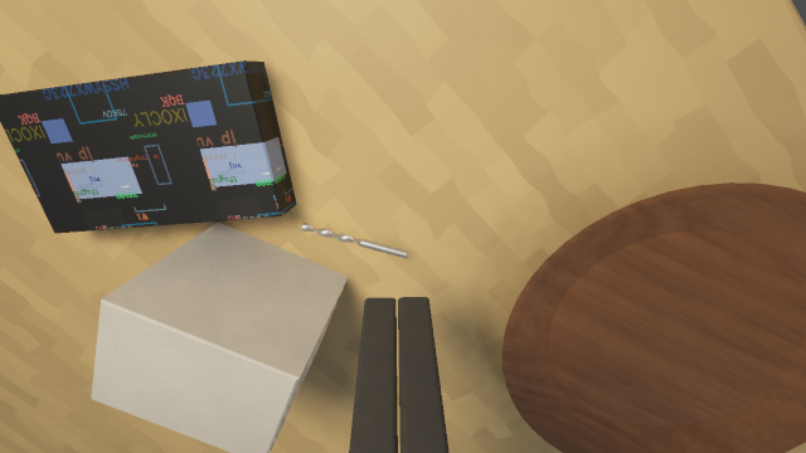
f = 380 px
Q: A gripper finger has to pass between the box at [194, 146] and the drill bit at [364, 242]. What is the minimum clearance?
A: 1.0 centimeters
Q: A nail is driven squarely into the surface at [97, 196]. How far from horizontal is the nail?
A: 90 deg
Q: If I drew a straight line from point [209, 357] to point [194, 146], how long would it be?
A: 9.0 centimeters
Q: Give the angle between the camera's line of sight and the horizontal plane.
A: 67 deg
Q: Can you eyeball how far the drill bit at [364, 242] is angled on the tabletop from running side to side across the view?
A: 14 deg
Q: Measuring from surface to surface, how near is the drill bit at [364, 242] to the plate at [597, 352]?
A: 5.7 centimeters
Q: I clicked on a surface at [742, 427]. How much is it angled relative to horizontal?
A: 27 deg
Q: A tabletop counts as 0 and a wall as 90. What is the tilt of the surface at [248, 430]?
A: 0 deg
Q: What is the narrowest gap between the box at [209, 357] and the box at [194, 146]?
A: 0.6 centimeters
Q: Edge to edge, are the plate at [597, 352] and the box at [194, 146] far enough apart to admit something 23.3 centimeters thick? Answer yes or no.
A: no
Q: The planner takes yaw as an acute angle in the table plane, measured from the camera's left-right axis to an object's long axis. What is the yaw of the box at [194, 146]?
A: 7 deg
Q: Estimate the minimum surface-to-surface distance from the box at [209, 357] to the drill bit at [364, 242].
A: 1.6 centimeters
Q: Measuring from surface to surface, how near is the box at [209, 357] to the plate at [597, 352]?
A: 8.3 centimeters
